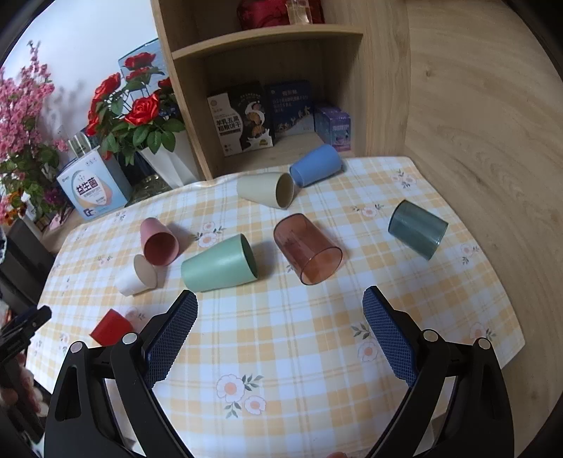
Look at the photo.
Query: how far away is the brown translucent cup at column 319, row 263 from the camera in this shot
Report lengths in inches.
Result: About 11.9 in.
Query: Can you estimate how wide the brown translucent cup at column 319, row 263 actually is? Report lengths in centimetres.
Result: 6.2 cm
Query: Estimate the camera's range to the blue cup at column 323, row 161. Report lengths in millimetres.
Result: I'd estimate 450 mm.
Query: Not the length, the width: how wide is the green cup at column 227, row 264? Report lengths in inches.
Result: About 2.5 in.
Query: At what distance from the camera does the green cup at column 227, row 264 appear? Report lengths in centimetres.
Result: About 28.7 cm.
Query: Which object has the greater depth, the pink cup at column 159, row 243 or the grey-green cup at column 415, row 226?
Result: I'd go with the pink cup.
